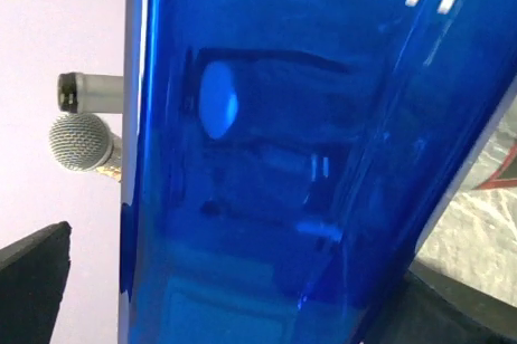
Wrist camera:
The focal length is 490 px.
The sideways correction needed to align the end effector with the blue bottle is 1.3 cm to the right.
